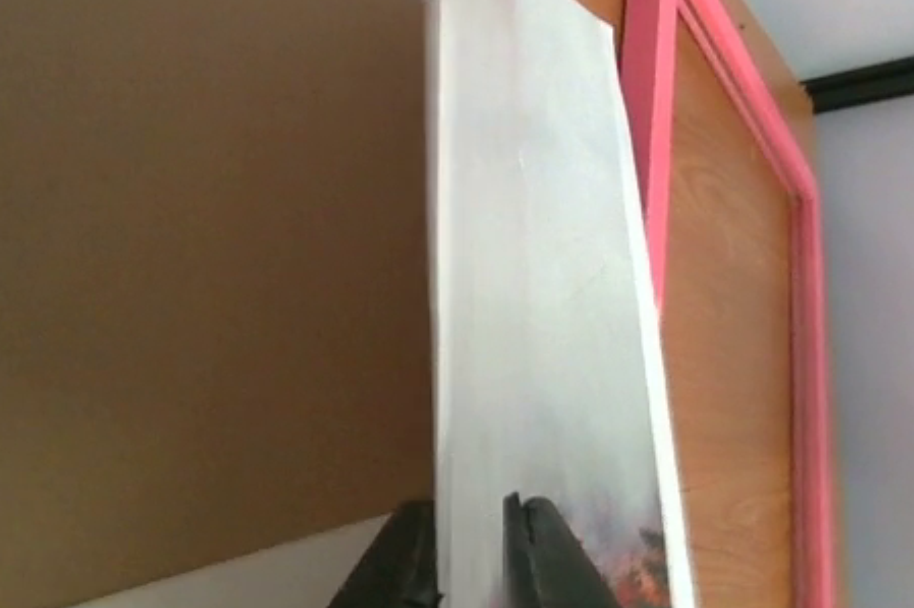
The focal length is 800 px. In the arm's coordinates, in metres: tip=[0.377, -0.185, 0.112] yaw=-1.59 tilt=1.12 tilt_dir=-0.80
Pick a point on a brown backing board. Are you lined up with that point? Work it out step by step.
Brown backing board: at (125, 306)
Spot straight below the gripper: (42, 520)
Error right in the image ≈ 0.011 m
Error up in the image ≈ 0.044 m
Image right, in the arm's axes = (cos(yaw), sin(yaw)) = (cos(-1.59), sin(-1.59)) = (-0.019, -1.000)
Image up, in the arm's axes = (-sin(yaw), cos(yaw)) = (1.000, -0.019)
Move = error right × image right + error up × image up = 0.011 × (-0.019, -1.000) + 0.044 × (1.000, -0.019) = (0.044, -0.012) m
Target = tip + move = (0.377, -0.185) + (0.044, -0.012) = (0.421, -0.197) m
Distance to move = √(0.044² + (-0.012)²) = 0.046 m
Lined up (within 0.02 m)? 0.046 ≥ 0.02, so no
